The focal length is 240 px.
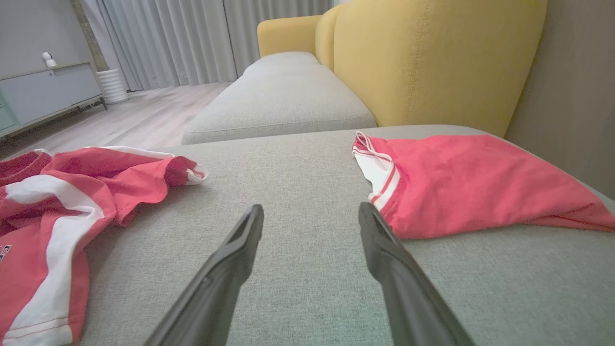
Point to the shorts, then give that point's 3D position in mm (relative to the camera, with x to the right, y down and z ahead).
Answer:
(58, 192), at (-242, 1, 220)

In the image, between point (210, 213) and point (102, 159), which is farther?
point (102, 159)

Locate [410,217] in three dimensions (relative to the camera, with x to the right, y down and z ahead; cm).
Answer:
(8.6, 2.1, 19.9)

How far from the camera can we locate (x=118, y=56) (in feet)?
10.51

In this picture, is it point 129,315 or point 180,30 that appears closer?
point 129,315

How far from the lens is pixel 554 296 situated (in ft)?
0.53

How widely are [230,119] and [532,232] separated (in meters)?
0.66

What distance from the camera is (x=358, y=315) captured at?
16.1cm

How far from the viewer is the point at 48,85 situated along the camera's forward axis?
193.4 cm

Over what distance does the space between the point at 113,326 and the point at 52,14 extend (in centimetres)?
380.9

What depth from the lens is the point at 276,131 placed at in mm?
643

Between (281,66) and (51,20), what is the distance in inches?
110.62

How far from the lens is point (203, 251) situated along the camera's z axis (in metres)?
0.21

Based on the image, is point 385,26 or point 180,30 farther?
point 180,30

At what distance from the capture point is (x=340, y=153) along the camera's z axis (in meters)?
0.34

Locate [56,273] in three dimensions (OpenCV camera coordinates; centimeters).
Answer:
(-18.3, 5.9, 16.3)

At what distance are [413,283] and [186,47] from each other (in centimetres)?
418.5

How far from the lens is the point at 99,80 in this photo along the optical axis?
257.7 centimetres
